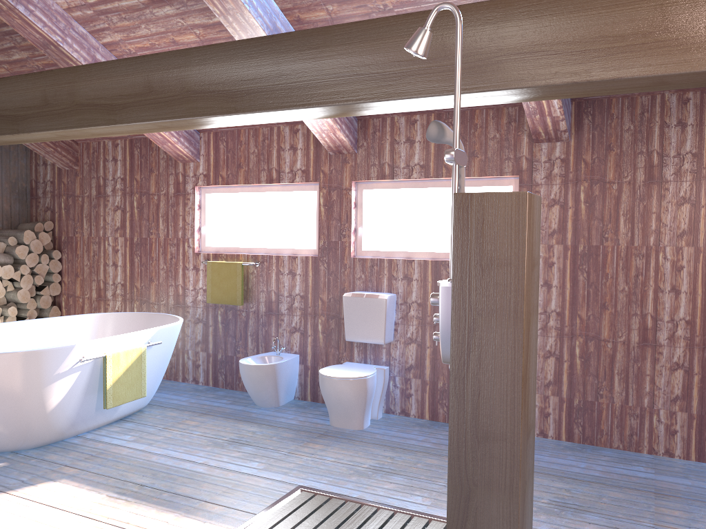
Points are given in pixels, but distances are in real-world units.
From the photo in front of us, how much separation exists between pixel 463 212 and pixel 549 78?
91 cm

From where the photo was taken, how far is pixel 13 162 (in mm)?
6190

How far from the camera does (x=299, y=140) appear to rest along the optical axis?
4.86 metres

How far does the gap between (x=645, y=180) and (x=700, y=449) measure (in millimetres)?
1648

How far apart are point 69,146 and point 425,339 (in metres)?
3.97

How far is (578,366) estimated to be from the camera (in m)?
3.96

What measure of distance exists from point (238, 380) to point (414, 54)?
3607 mm

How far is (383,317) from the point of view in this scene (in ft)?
14.4

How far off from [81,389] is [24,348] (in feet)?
3.60

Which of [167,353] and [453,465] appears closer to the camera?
[453,465]

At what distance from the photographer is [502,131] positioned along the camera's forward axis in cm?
413

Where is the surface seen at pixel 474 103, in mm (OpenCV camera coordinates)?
(592, -783, 2975)

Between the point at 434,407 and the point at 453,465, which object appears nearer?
the point at 453,465

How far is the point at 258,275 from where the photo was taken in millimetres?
5083

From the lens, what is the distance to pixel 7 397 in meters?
3.46

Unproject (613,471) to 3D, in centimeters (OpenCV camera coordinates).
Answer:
(149, 119, 350)

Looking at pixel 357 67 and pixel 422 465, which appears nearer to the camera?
pixel 357 67

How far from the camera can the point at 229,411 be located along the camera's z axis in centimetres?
458

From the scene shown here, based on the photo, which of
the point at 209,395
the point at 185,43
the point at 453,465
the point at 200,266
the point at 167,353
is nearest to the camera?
the point at 453,465

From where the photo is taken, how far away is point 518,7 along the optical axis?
2.67 meters

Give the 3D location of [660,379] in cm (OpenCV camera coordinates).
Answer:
(188, 71, 374)

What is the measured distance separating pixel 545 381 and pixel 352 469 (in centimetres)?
146

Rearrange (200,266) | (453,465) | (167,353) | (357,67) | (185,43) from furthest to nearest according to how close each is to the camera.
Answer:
(200,266), (167,353), (185,43), (357,67), (453,465)
